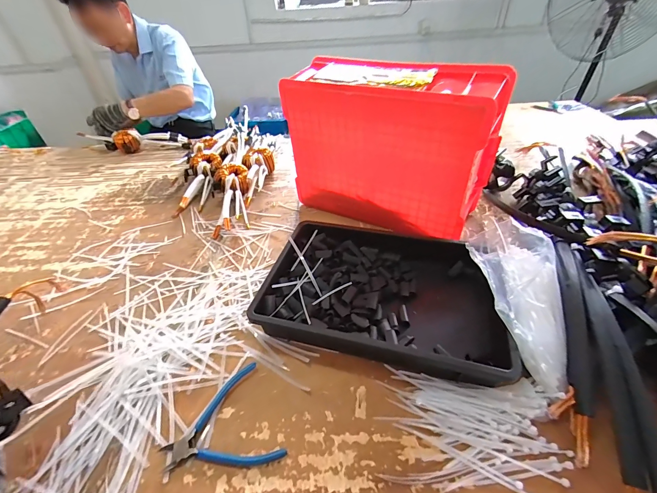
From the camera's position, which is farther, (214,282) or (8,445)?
(214,282)

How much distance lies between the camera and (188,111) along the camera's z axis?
1.354 metres

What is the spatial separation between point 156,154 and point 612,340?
1.262m

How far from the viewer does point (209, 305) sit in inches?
21.25

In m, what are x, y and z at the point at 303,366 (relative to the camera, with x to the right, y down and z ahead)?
(-0.036, 0.177, 0.451)

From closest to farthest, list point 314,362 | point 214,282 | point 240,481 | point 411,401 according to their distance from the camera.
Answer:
1. point 240,481
2. point 411,401
3. point 314,362
4. point 214,282

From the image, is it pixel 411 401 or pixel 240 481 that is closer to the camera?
pixel 240 481

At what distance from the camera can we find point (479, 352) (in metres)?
0.434

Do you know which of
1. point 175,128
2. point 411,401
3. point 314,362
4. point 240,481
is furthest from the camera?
point 175,128

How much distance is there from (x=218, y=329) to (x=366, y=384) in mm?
252

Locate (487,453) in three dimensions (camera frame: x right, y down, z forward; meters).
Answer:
(0.186, 0.241, 0.356)

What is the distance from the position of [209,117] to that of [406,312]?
1326 millimetres

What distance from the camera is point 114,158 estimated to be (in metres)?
1.065

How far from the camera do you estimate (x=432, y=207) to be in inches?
23.06

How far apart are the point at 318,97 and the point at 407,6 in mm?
2157

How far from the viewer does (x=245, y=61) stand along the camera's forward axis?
239.1 cm

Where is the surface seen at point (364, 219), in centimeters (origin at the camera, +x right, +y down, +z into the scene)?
(8.2, -6.1, 70.1)

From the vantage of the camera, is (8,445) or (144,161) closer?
(8,445)

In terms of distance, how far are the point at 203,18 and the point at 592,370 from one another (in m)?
2.747

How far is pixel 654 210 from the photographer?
50.0 cm

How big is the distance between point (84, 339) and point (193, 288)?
18.0 cm

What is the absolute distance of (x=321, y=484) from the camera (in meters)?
0.349

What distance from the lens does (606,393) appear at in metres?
0.359
